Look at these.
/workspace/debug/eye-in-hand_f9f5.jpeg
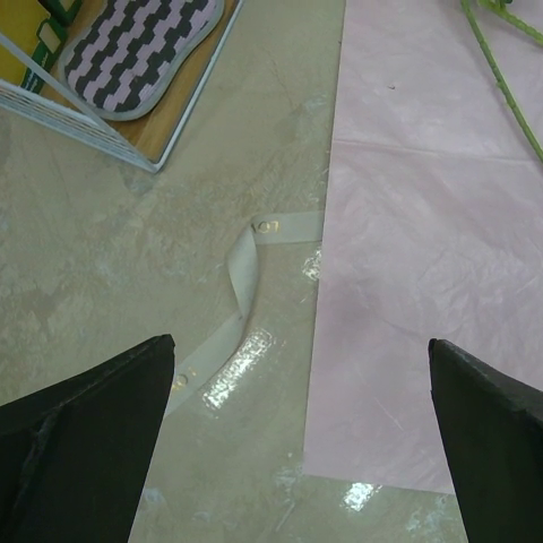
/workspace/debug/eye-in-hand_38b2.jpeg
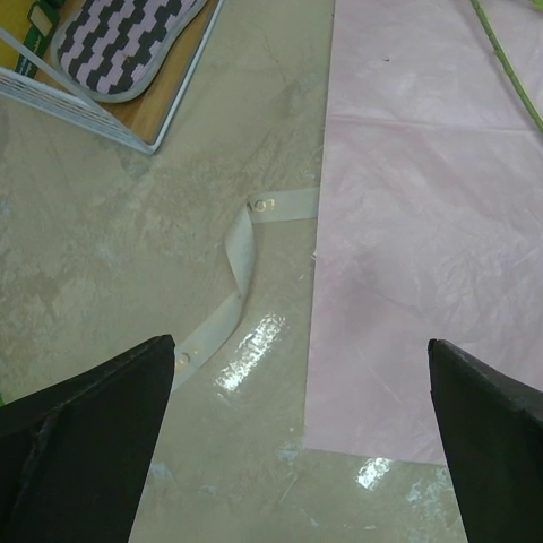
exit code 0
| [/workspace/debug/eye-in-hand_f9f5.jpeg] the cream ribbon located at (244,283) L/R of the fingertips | left |
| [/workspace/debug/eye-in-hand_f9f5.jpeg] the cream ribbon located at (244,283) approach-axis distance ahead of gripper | 0.142 meters |
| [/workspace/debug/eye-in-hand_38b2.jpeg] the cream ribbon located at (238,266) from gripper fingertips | 0.204 meters |
